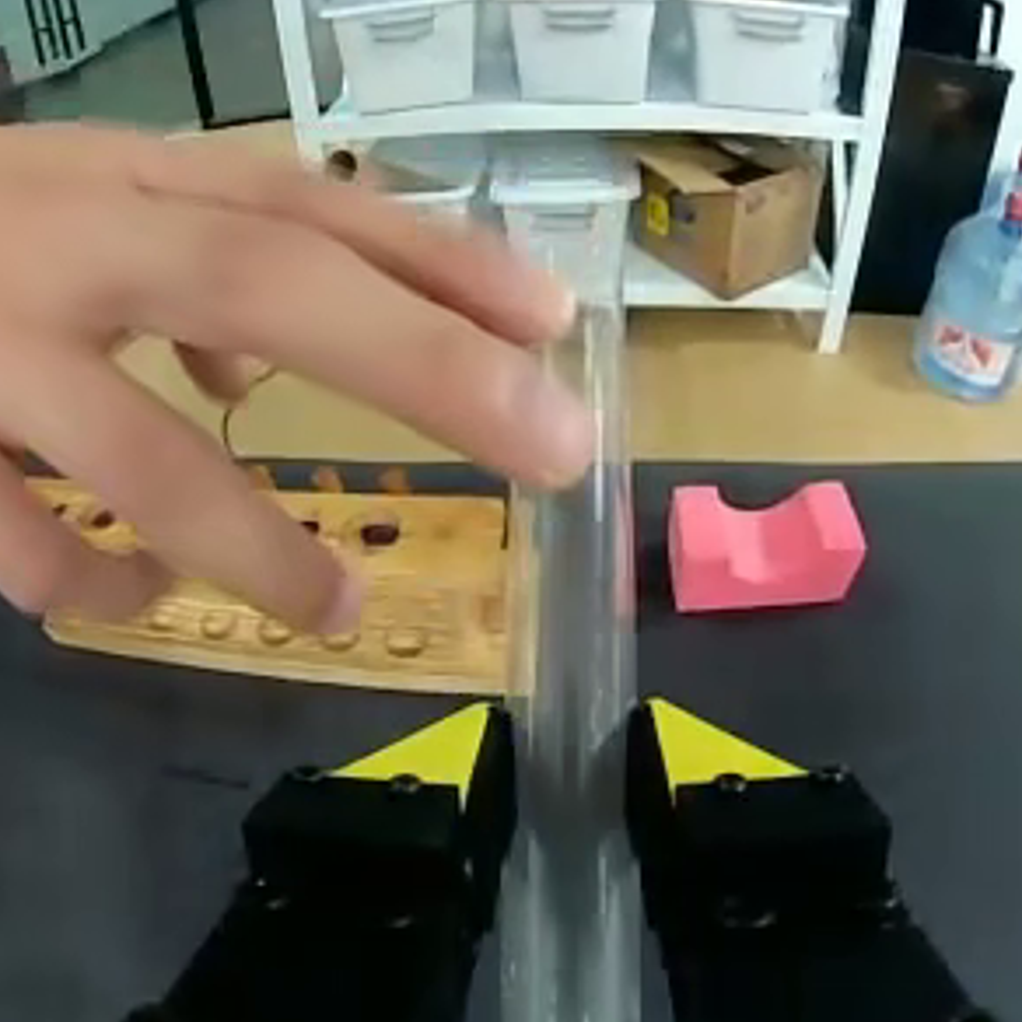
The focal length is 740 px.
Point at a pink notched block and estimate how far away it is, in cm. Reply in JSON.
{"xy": [771, 544], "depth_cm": 31.9}
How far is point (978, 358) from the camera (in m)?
1.506
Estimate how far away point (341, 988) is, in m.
0.053
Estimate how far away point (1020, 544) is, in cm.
34.9
